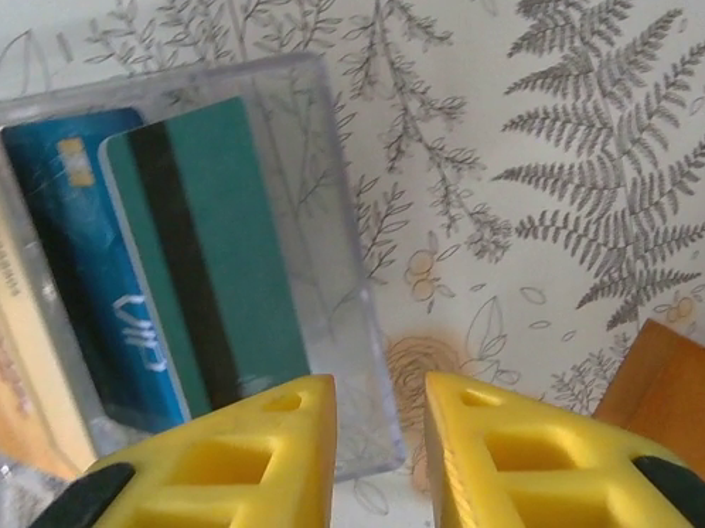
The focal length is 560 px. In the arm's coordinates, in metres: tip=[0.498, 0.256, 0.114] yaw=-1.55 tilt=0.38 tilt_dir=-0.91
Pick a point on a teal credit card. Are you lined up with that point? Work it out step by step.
Teal credit card: at (187, 181)
Going straight down, the gripper lands at: (289, 239)
Error right in the picture ≈ -0.029 m
Error up in the picture ≈ 0.031 m
Picture right, in the arm's axes = (cos(yaw), sin(yaw)) = (cos(-1.55), sin(-1.55)) = (0.021, -1.000)
Picture up, in the arm's axes = (-sin(yaw), cos(yaw)) = (1.000, 0.021)
Move = error right * picture right + error up * picture up = -0.029 * (0.021, -1.000) + 0.031 * (1.000, 0.021) = (0.030, 0.030) m
Goal = tip + move = (0.498, 0.256) + (0.030, 0.030) = (0.528, 0.286) m
Length of the move = sqrt(0.030^2 + 0.030^2) = 0.042 m
Lined up (within 0.02 m)? 0.042 >= 0.02, so no
